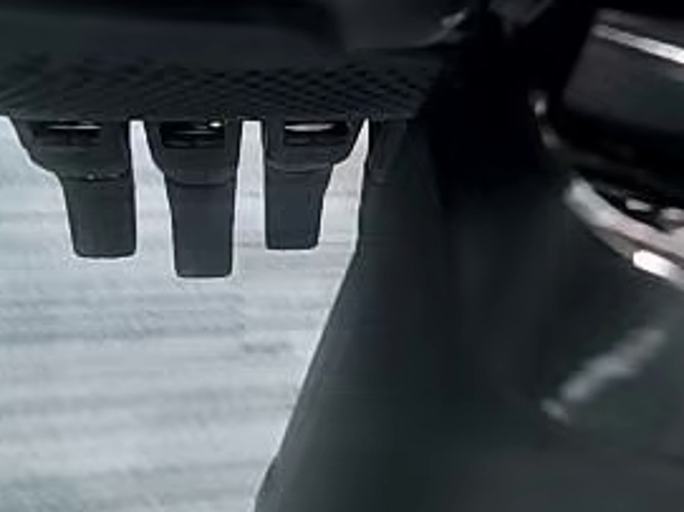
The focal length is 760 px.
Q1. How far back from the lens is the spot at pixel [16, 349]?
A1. Somewhere near 58.9 cm.

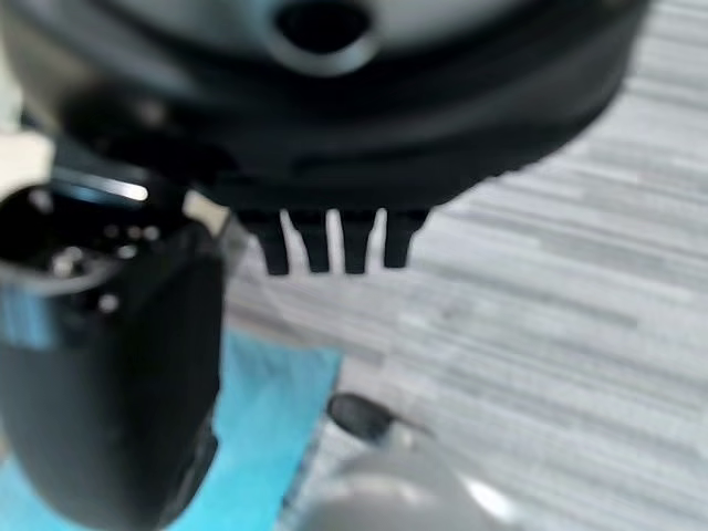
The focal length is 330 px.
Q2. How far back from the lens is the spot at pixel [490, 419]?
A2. Somewhere near 55.0 cm.

